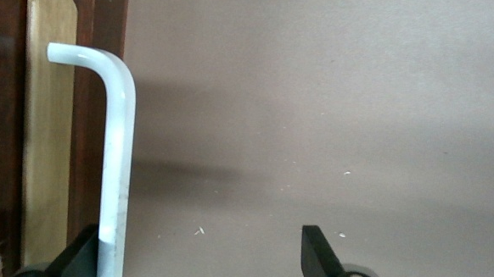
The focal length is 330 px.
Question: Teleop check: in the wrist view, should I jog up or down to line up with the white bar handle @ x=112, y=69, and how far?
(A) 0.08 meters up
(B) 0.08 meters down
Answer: (A) 0.08 meters up

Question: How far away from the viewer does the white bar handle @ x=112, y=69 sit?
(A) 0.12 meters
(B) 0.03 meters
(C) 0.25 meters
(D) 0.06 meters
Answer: (A) 0.12 meters

